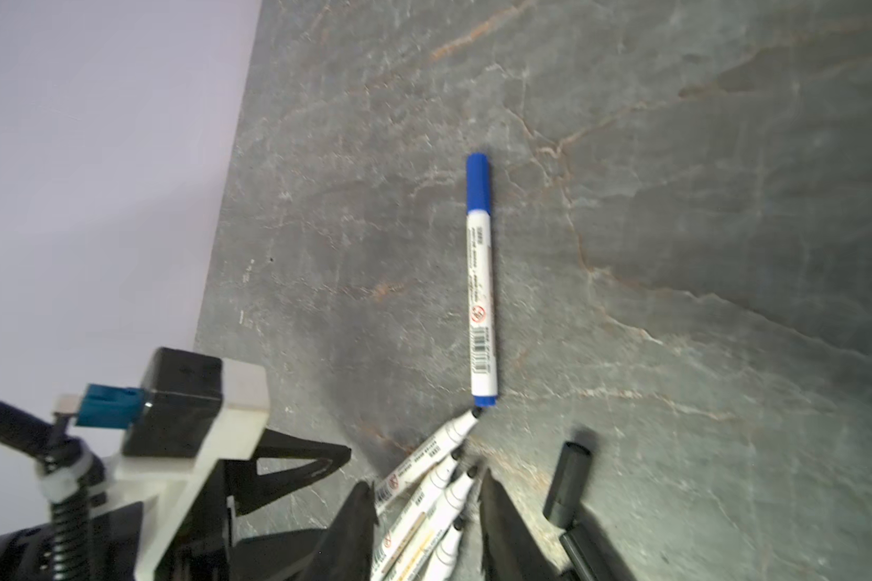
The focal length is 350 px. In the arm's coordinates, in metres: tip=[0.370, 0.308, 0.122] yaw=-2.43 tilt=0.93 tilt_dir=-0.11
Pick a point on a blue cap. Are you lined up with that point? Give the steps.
Blue cap: at (478, 167)
Spot straight below the gripper: (569, 435)
Offset right in the image ≈ -0.039 m
Offset up in the image ≈ 0.140 m
Image right, in the arm's axes = (cos(yaw), sin(yaw)) = (cos(-2.43), sin(-2.43)) = (-0.757, -0.653)
Image up, in the arm's axes = (-sin(yaw), cos(yaw)) = (0.653, -0.757)
Move = offset right · image right + offset up · image up = -0.039 · (-0.757, -0.653) + 0.140 · (0.653, -0.757) = (0.121, -0.081) m
New position = tip + move = (0.370, 0.308) + (0.121, -0.081) = (0.491, 0.227) m
Length of the move = √(0.121² + (-0.081)²) = 0.146 m
Lined up (within 0.02 m)? 0.146 ≥ 0.02, so no
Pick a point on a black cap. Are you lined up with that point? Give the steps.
Black cap: at (569, 482)
Spot straight below the gripper: (569, 435)
Offset right in the image ≈ 0.002 m
Offset up in the image ≈ -0.018 m
Image right, in the arm's axes = (cos(yaw), sin(yaw)) = (cos(-2.43), sin(-2.43)) = (-0.757, -0.653)
Image up, in the arm's axes = (-sin(yaw), cos(yaw)) = (0.653, -0.757)
Move = offset right · image right + offset up · image up = 0.002 · (-0.757, -0.653) + (-0.018) · (0.653, -0.757) = (-0.013, 0.012) m
New position = tip + move = (0.370, 0.308) + (-0.013, 0.012) = (0.357, 0.320) m
Length of the move = √((-0.013)² + 0.012²) = 0.018 m
Lined up (within 0.02 m)? 0.018 < 0.02, so yes
